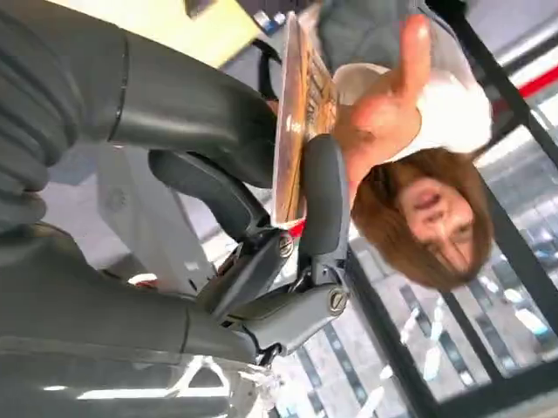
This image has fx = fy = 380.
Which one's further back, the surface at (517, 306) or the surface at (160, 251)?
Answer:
the surface at (517, 306)
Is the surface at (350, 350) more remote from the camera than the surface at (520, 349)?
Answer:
yes
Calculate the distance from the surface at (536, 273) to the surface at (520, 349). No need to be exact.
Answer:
roughly 0.6 m
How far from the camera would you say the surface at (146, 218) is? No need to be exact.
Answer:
roughly 1.3 m
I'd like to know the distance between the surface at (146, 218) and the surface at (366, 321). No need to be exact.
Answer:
roughly 2.5 m
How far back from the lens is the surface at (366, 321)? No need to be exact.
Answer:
roughly 3.3 m
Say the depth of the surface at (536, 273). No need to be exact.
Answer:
roughly 2.8 m
